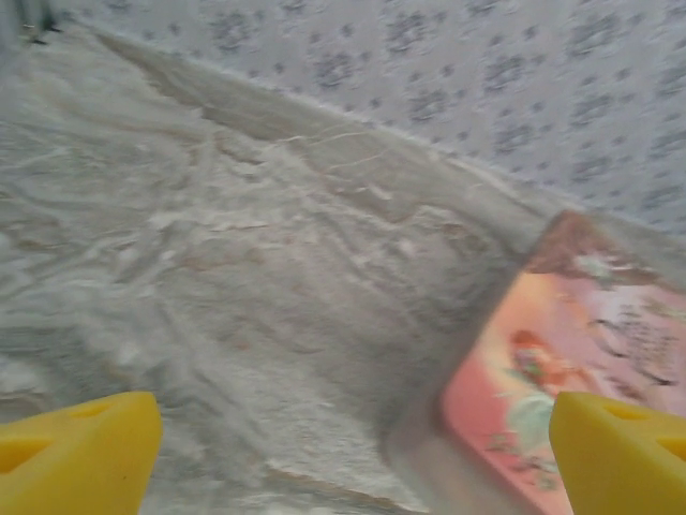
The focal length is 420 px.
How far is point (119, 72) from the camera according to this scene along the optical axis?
399 millimetres

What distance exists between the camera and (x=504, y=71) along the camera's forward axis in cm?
45.3

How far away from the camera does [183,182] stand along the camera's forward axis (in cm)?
34.2

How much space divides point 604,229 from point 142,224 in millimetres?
520

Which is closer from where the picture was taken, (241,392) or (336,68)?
(241,392)

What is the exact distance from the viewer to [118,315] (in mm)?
259

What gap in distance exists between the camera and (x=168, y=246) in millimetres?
302

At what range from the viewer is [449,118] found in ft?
1.637

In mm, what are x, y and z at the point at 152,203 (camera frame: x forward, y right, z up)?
(319, -149, 42)

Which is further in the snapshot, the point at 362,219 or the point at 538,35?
the point at 538,35

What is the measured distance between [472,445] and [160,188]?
285 millimetres

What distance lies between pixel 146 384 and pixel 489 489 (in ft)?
0.635

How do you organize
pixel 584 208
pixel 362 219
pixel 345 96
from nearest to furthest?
1. pixel 362 219
2. pixel 345 96
3. pixel 584 208

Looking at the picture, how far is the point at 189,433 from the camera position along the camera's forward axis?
23.3 cm

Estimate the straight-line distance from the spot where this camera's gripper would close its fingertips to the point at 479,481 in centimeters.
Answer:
14.9

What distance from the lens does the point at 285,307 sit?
30.3 centimetres

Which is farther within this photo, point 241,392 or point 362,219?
point 362,219

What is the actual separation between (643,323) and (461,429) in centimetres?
18.0

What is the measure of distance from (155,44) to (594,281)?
49.1cm

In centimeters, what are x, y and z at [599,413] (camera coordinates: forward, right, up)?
(7.7, 4.7, -2.9)

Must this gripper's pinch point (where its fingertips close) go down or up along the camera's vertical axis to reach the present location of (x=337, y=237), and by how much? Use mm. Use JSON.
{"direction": "up", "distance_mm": 53}

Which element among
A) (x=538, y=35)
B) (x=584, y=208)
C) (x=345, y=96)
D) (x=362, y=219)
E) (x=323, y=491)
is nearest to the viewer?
(x=323, y=491)

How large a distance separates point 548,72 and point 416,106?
5.68 inches

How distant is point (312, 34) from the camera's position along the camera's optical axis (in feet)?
1.447

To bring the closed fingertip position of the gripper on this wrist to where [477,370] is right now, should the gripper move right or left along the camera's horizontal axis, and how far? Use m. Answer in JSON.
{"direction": "right", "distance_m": 0.067}

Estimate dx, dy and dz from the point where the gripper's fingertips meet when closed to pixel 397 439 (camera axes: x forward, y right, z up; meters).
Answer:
(0.163, 0.029, -0.076)

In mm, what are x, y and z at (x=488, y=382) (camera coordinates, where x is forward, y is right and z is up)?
(219, 73, -65)
